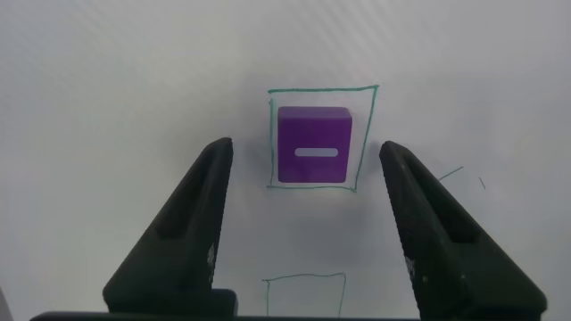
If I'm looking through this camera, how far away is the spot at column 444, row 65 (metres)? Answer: roughly 0.12 m
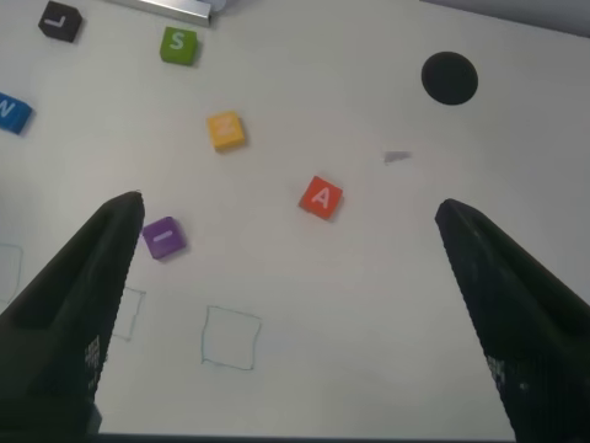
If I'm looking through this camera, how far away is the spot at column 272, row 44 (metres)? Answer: roughly 0.41 m
